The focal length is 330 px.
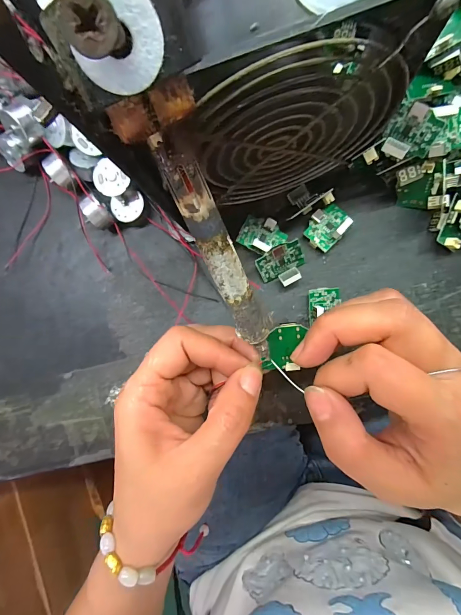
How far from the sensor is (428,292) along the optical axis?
217 mm

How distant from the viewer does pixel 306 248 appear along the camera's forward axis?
22.3 cm

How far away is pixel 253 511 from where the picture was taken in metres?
0.33

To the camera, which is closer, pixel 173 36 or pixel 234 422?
pixel 173 36

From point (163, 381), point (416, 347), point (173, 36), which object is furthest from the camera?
point (163, 381)

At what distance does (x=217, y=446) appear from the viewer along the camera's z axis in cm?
14.2

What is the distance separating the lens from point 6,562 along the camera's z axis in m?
0.45

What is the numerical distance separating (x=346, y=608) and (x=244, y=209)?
0.26 metres

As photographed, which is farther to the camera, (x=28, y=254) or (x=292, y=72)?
(x=28, y=254)

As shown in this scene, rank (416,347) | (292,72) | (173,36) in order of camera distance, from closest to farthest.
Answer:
(173,36) → (292,72) → (416,347)

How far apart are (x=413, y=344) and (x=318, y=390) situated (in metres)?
0.04

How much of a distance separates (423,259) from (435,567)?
253 mm

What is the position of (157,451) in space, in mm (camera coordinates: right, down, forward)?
(-34, 66, 150)

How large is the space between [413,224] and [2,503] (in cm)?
60.7

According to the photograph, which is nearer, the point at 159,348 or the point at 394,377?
the point at 394,377

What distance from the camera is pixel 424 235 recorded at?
0.712 feet

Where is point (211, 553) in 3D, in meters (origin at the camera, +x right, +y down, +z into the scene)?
(-0.021, 0.266, 0.355)

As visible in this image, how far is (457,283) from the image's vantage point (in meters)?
0.21

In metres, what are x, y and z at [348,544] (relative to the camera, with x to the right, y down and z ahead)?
(0.093, 0.186, 0.258)

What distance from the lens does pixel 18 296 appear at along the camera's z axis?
244 mm

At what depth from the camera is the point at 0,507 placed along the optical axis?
1.500 feet

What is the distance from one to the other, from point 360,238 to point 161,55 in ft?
0.59

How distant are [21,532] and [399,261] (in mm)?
616
